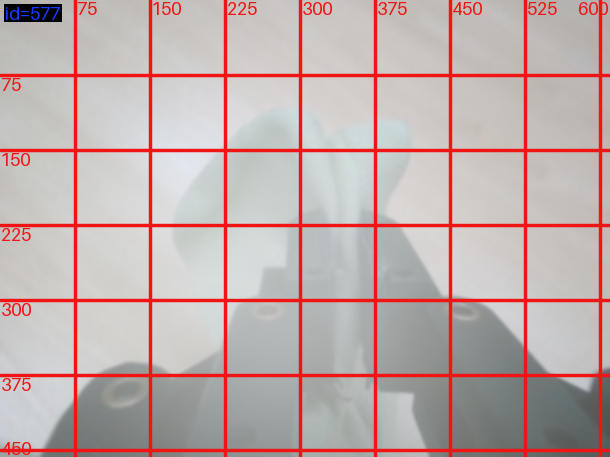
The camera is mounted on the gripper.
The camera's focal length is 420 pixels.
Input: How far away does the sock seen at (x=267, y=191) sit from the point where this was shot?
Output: roughly 135 millimeters
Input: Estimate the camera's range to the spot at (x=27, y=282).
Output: roughly 163 millimeters
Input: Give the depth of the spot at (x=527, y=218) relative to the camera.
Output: roughly 214 millimeters
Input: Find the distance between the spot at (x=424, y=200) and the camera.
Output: roughly 209 millimeters
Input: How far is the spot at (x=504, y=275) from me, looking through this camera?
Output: roughly 198 millimeters
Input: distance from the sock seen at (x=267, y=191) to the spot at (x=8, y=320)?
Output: roughly 114 millimeters
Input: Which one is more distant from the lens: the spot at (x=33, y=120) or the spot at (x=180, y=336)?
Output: the spot at (x=33, y=120)
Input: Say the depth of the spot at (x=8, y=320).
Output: roughly 156 millimeters
